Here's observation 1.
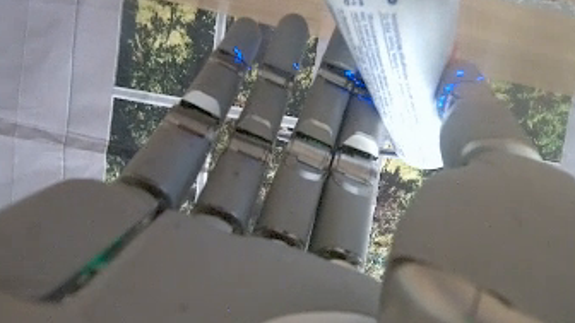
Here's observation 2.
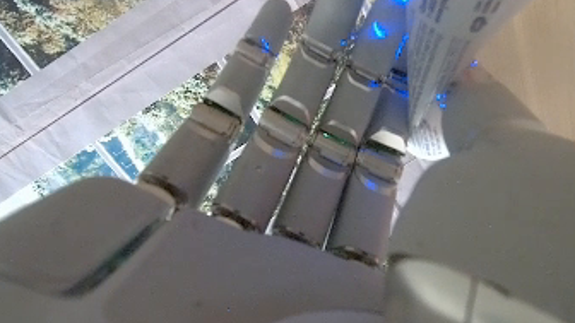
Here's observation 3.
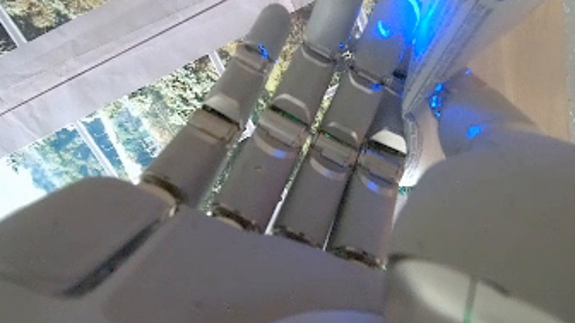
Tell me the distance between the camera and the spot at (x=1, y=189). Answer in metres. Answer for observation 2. Approx. 0.551 meters.
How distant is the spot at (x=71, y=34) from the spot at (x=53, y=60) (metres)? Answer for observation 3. Approx. 0.038 meters.
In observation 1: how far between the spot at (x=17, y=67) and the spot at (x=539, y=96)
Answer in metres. Approx. 0.633 meters.
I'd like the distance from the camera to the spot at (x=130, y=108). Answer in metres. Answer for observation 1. Approx. 0.474 meters.
